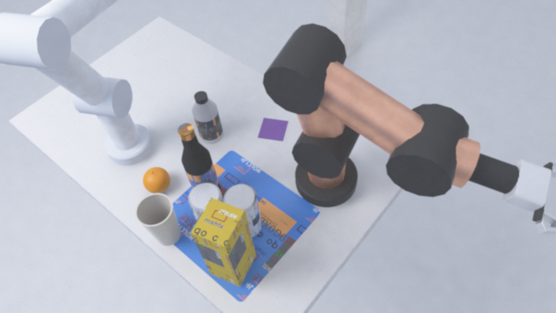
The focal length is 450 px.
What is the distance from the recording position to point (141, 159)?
109.0 cm

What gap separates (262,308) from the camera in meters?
0.876

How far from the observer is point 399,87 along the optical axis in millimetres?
2160

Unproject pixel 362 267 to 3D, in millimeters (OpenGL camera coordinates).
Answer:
(309, -408, -1657)

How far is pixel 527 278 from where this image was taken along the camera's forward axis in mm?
1596

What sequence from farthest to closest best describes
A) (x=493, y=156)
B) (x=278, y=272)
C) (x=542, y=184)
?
1. (x=493, y=156)
2. (x=278, y=272)
3. (x=542, y=184)

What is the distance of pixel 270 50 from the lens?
2.369 metres

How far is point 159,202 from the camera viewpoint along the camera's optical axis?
92.8 cm

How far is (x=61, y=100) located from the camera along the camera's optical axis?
123.7 centimetres

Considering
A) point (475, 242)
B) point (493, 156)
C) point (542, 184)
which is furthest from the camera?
point (493, 156)

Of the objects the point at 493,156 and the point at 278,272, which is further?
the point at 493,156

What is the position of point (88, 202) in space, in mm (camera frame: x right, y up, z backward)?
(-797, -192, -1892)

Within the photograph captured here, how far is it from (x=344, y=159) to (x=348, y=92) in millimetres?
173

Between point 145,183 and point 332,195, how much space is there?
41.6 cm

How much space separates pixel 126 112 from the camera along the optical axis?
0.987 m

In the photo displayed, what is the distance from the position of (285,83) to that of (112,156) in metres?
0.539

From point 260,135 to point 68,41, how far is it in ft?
1.623

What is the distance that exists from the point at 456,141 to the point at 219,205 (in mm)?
409

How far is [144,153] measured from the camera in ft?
3.564

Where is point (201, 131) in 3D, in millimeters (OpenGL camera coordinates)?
(-184, 60, -1083)

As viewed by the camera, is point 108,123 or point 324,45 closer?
point 324,45

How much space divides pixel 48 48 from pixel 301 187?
0.553m
